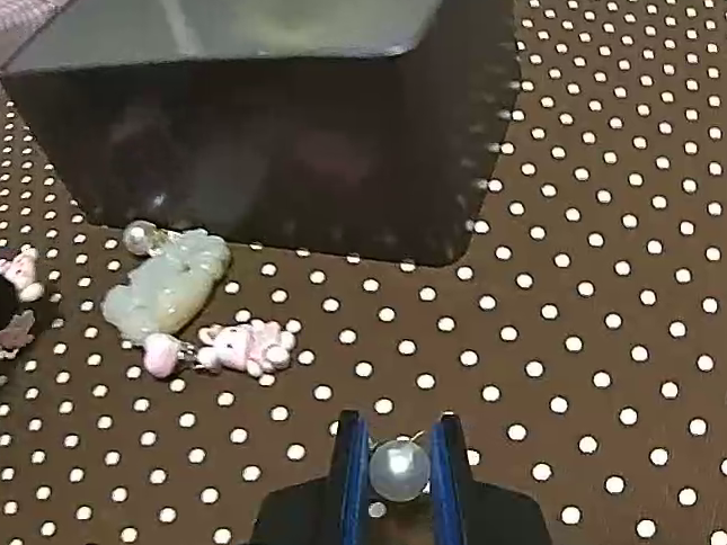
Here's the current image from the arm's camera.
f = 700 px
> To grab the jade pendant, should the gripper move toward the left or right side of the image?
left
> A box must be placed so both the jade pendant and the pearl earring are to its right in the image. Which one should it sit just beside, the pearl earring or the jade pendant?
the jade pendant
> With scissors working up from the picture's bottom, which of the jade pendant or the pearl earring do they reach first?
the pearl earring
